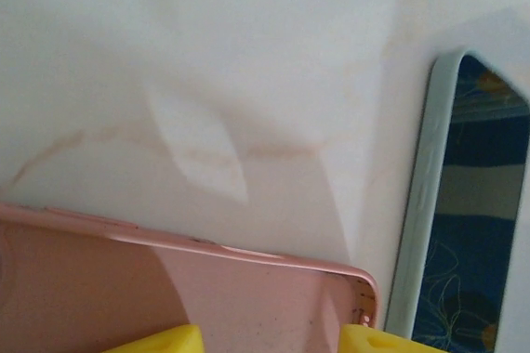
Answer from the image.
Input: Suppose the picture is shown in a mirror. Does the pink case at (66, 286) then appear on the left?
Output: No
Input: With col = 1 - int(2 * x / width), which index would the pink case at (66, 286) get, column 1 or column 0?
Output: Column 1
